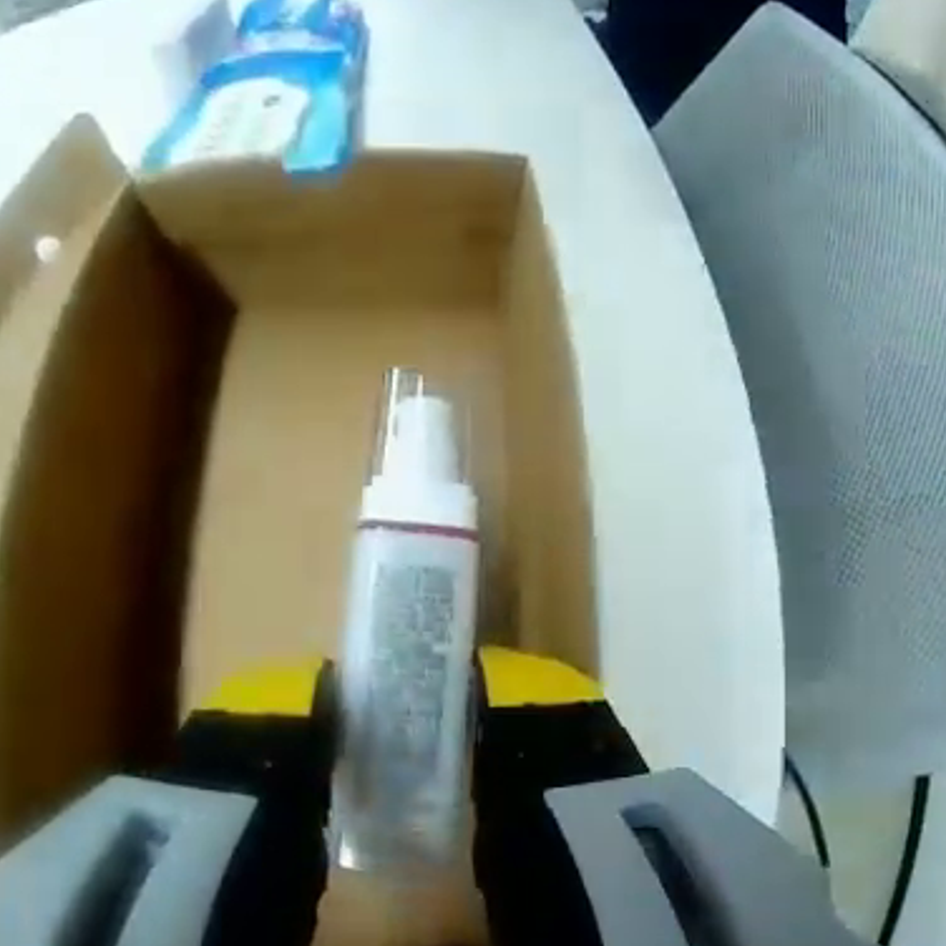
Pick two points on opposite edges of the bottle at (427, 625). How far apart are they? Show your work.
Real span ≈ 2.7 cm
Edge pixels: (344, 622), (475, 628)
Apparent span = √((475 − 344)² + (628 − 622)²) = 131 px
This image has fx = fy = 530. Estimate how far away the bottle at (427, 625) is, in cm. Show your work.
Distance from the camera = focal length × real span / apparent span = 530 × 2.7 / 131 = 10.9 cm
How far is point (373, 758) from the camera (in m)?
0.09
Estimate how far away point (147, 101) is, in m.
0.36
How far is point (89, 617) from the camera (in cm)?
14.6
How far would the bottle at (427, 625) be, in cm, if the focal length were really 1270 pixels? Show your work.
Distance from the camera = focal length × real span / apparent span = 1270 × 2.7 / 131 = 26.2 cm
